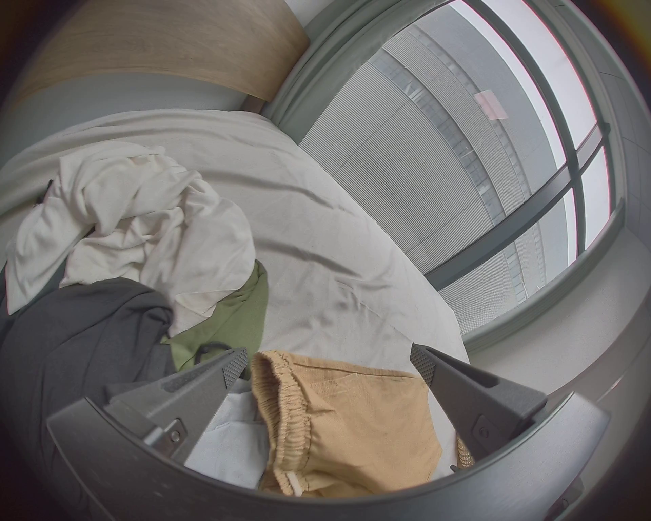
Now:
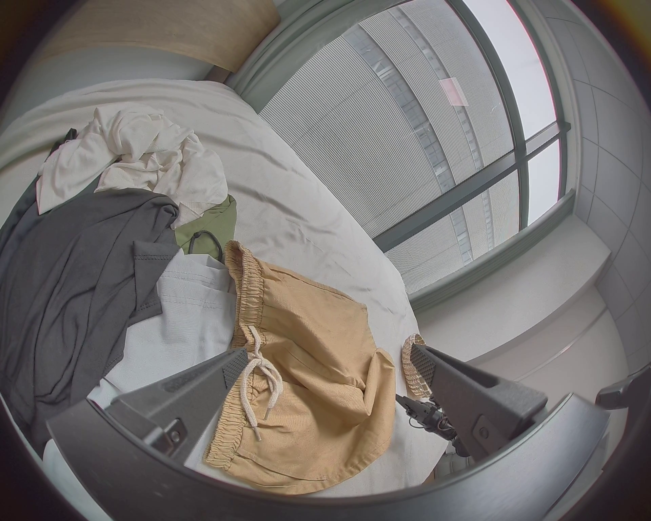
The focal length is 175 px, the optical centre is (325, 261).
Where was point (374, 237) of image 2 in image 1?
[427, 273]
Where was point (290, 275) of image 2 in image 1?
[341, 369]
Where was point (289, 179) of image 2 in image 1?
[335, 220]
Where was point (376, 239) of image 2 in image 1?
[428, 276]
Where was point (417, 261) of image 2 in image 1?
[472, 299]
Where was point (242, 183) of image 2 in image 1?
[278, 237]
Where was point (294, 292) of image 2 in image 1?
[346, 394]
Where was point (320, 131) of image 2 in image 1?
[365, 161]
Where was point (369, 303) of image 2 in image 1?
hidden
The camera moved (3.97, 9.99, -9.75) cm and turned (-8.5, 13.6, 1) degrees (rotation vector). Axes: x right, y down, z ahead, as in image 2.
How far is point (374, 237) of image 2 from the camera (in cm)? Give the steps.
Match in image 1: (427, 273)
Lens distortion: too large to triangulate
Depth by eye ≈ 157.9 cm
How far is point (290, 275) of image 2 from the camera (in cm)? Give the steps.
Match in image 1: (341, 369)
Lens distortion: too large to triangulate
Depth by eye ≈ 36.6 cm
